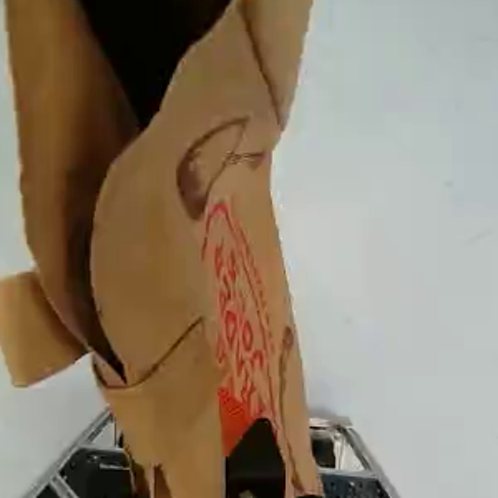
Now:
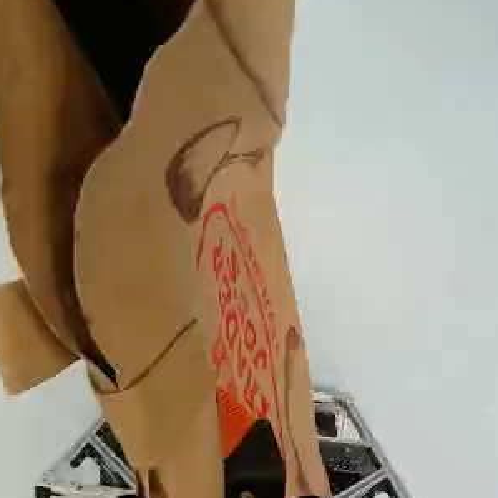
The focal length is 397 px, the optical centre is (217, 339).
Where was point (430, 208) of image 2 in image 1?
[426, 217]
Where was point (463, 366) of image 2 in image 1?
[467, 385]
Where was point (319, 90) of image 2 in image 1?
[306, 93]
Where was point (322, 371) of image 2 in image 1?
[318, 392]
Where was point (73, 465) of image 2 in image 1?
out of view
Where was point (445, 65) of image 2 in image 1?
[437, 68]
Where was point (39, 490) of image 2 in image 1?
out of view
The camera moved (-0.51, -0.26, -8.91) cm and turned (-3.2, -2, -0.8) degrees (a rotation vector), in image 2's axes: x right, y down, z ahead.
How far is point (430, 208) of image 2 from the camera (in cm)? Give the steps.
In image 1: (426, 217)
Lens distortion: small
With the camera's turn undone = (426, 217) rotated by (3.2, 2, 0.8) degrees = (450, 193)
Disparity in x = 450 - 430 = 20 px
Pixels from centre = 450 - 217 = 233 px
Depth = (focal length · move right - pixels from centre · move ahead) / disparity = (397 · (-0.51) - 233 · (-8.91)) / 20 = (-202.47 - (-2076.03)) / 20 = 1873.56 / 20 = 93.7 cm
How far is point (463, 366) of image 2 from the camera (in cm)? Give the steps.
In image 1: (467, 385)
Lens distortion: small
With the camera's turn undone = (467, 385) rotated by (3.2, 2, 0.8) degrees = (485, 367)
Disparity in x = 485 - 463 = 22 px
Pixels from centre = 485 - 217 = 268 px
Depth = (focal length · move right - pixels from centre · move ahead) / disparity = (397 · (-0.51) - 268 · (-8.91)) / 22 = (-202.47 - (-2387.88)) / 22 = 2185.41 / 22 = 99.3 cm
